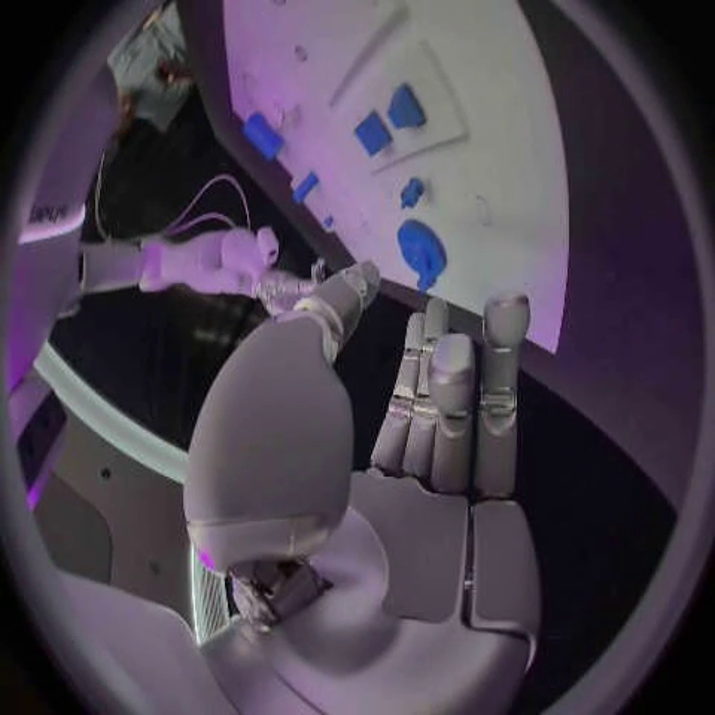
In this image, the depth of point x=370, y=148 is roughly 116 mm.
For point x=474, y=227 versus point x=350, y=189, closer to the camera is point x=474, y=227.
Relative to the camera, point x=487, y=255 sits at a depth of 143 mm.
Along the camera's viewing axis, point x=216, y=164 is 442 mm out.
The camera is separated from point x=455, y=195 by 126 mm.
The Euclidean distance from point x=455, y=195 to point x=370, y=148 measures 69 mm.
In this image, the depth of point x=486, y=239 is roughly 132 mm.
